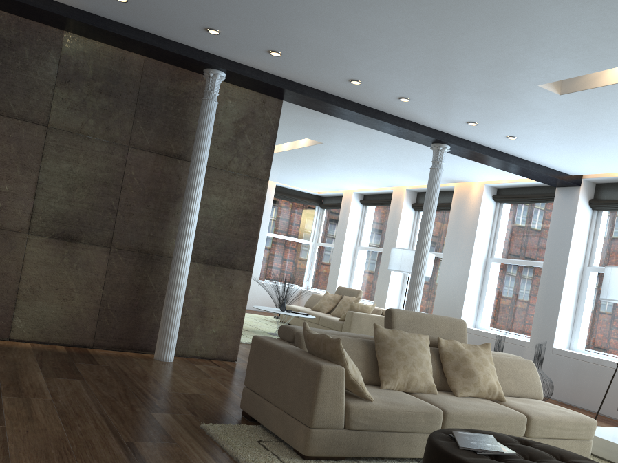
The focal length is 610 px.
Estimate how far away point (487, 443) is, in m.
3.205
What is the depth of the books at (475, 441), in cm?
322.3
